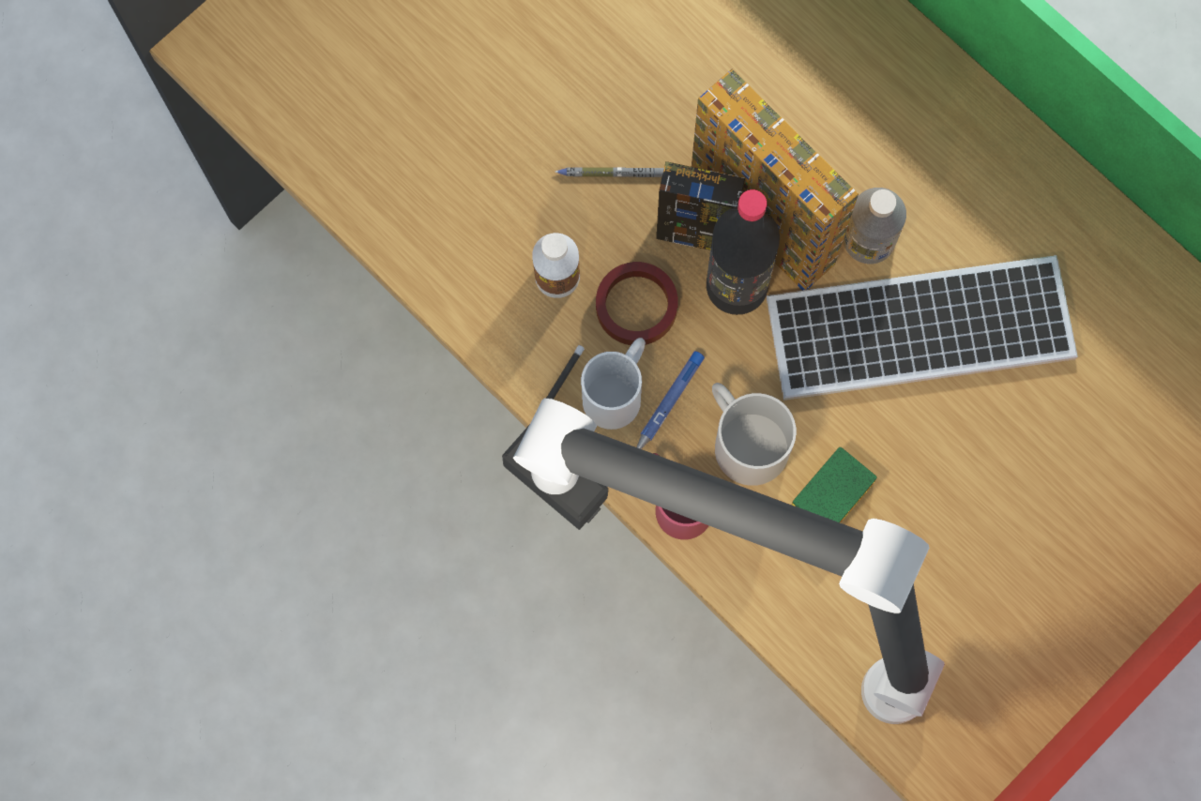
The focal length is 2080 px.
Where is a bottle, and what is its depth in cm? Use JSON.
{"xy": [742, 255], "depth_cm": 233.1}
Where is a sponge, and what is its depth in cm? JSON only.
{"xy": [836, 487], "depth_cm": 244.1}
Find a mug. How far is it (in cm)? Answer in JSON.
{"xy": [613, 386], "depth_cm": 250.4}
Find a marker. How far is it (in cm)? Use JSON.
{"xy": [670, 399], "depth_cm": 248.8}
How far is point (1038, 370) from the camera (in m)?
2.509
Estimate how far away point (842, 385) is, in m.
2.492
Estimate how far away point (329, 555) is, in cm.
315.6
